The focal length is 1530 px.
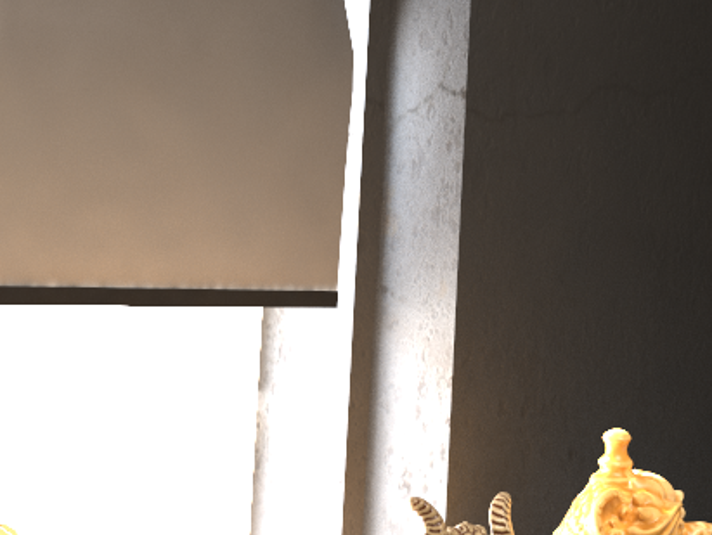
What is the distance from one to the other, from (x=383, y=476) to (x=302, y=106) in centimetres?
68

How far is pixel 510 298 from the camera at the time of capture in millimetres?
2755

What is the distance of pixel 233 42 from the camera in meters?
2.60

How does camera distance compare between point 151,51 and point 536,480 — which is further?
point 536,480

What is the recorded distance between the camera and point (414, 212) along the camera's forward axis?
276 cm

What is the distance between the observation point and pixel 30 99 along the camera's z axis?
2.37m

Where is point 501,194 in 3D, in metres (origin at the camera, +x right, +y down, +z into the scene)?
(0.25, -0.13, 2.73)

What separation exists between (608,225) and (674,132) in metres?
0.25

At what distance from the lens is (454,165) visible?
8.79ft

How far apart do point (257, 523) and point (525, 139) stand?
0.92 metres

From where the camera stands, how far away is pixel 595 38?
9.34ft

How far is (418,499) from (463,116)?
80cm

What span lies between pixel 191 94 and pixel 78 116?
0.22 meters

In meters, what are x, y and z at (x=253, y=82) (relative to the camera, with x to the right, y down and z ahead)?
(-0.18, -0.32, 2.63)

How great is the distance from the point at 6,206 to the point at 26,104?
6.4 inches

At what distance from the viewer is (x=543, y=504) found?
2838mm

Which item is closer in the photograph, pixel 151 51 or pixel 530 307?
pixel 151 51

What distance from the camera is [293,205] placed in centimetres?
271

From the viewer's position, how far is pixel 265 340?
9.91 feet

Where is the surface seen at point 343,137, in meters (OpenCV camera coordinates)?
(-0.02, -0.23, 2.77)
